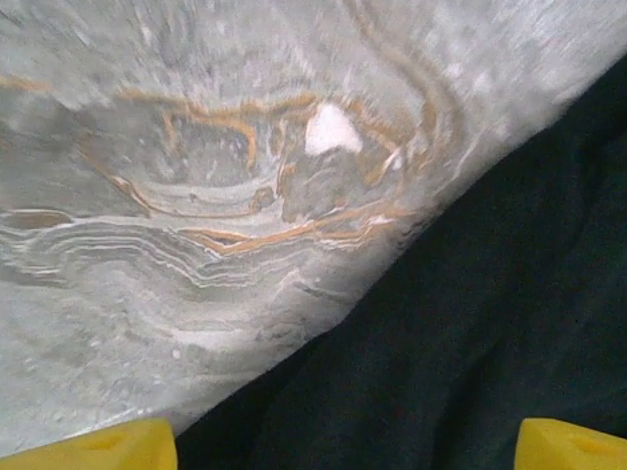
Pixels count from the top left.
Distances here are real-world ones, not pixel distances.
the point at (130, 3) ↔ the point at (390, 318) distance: 12.6 centimeters
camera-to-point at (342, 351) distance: 17.4 centimeters
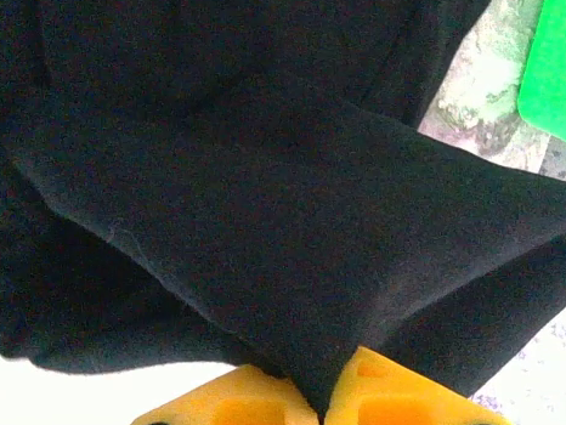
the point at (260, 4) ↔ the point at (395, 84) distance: 12.4 centimeters
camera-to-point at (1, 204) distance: 18.1 centimeters
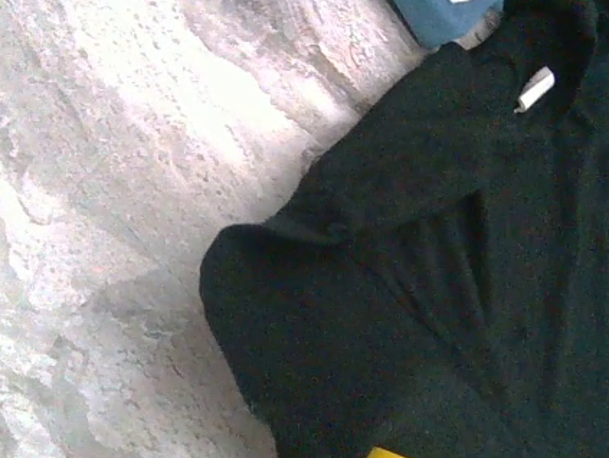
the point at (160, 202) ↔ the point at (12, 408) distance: 9.7 centimeters
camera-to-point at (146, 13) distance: 26.1 centimeters
